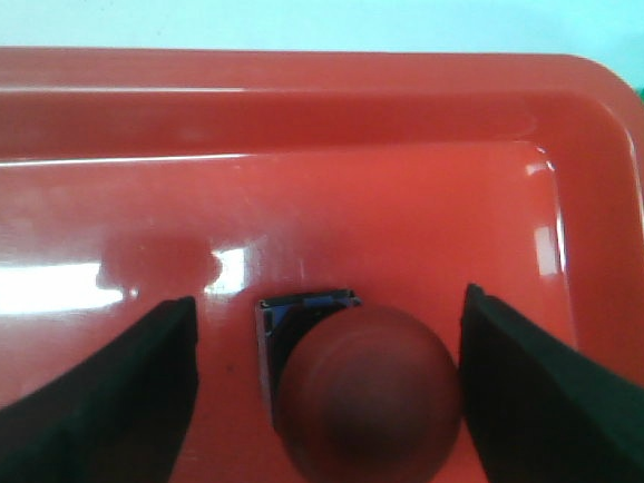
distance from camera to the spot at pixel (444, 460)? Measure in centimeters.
11.4 cm

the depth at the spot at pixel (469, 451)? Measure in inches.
7.7 in

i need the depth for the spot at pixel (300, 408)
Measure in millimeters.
108 mm

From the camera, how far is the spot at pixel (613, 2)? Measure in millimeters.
230 mm

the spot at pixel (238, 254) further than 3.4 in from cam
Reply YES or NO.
YES

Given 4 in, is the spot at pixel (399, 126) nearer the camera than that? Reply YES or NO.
NO

